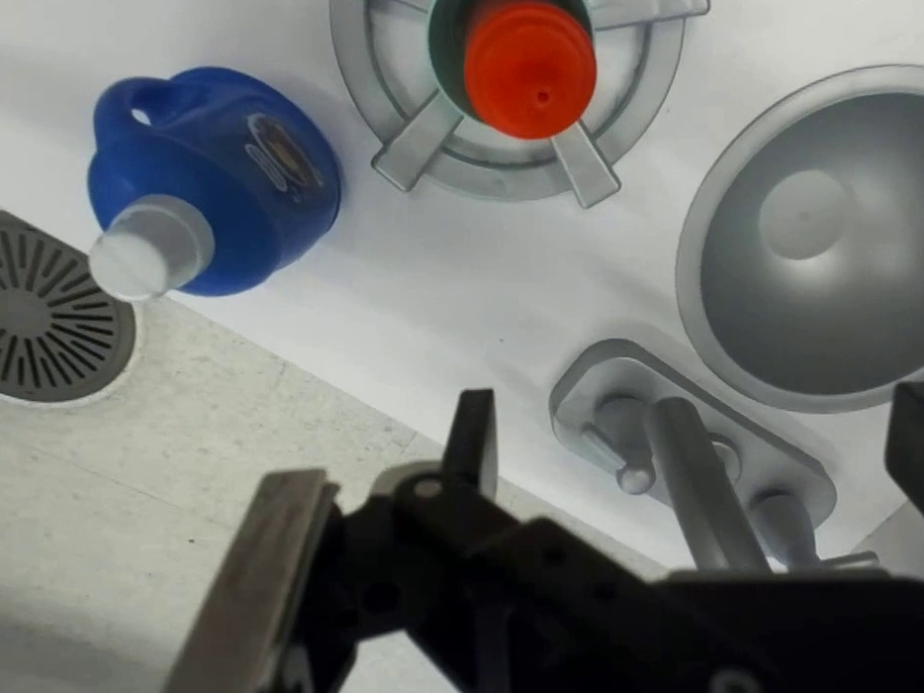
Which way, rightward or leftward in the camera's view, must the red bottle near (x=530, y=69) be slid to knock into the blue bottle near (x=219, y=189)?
Leftward
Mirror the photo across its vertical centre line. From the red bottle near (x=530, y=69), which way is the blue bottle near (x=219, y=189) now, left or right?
Right
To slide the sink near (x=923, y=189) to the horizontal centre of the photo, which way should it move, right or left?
Left
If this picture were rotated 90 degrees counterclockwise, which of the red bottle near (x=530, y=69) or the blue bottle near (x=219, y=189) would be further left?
The red bottle
